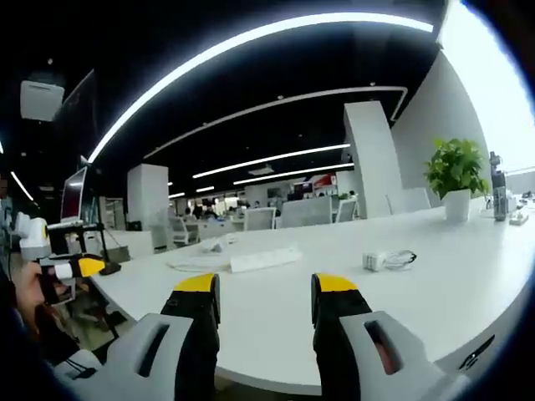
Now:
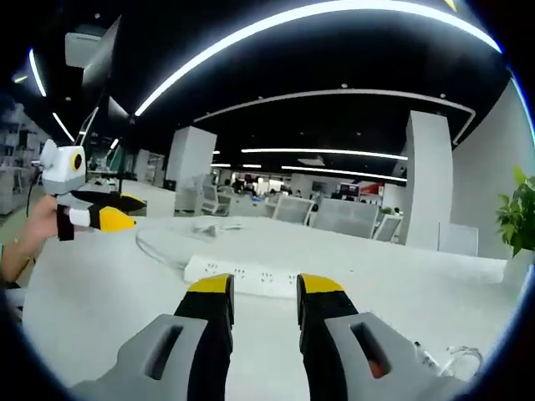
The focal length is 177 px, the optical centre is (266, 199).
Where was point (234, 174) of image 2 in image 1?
[189, 201]
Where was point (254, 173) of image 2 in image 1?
[209, 195]
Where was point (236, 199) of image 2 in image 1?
[203, 224]
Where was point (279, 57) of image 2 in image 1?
[218, 83]
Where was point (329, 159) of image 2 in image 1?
[277, 164]
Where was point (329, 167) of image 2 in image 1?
[279, 172]
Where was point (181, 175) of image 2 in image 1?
[144, 213]
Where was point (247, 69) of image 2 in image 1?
[189, 99]
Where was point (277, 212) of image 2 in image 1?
[246, 226]
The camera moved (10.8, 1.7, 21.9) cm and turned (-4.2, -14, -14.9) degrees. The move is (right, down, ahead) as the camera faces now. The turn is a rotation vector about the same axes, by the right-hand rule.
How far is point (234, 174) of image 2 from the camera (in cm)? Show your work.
In image 1: (189, 201)
Lens distortion: small
Corrected for the turn = (189, 201) rotated by (4.2, 14, 14.9) degrees = (239, 175)
Shift in x = 239 - 234 = 5 px, too small to triangulate
Depth ≈ 485.2 cm
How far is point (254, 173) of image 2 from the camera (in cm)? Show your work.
In image 1: (209, 195)
Lens distortion: small
Corrected for the turn = (209, 195) rotated by (4.2, 14, 14.9) degrees = (258, 174)
Shift in x = 258 - 254 = 4 px, too small to triangulate
Depth ≈ 464.5 cm
